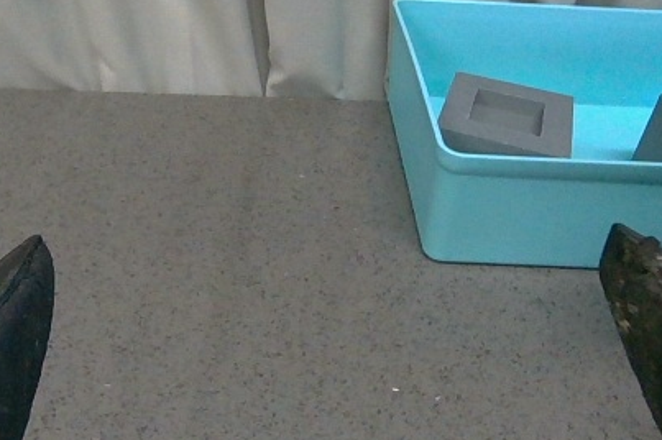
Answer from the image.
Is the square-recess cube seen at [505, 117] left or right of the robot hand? right
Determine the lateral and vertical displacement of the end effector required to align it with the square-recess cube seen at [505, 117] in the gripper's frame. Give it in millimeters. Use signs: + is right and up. 177, -169
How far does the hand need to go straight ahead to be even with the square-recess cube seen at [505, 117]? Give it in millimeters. 351
